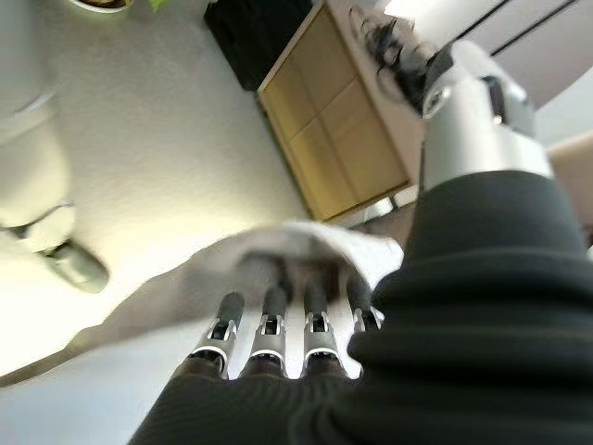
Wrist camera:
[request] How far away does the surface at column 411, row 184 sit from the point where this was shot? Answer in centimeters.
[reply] About 61.4 cm
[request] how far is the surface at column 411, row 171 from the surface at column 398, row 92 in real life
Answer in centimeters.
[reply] About 21.0 cm
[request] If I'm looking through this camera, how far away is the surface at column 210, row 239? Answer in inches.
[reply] About 27.8 in
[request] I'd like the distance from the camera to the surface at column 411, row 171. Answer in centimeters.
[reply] About 62.0 cm
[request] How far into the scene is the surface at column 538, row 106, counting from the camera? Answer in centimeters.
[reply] About 75.4 cm
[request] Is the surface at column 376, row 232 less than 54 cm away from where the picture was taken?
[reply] No
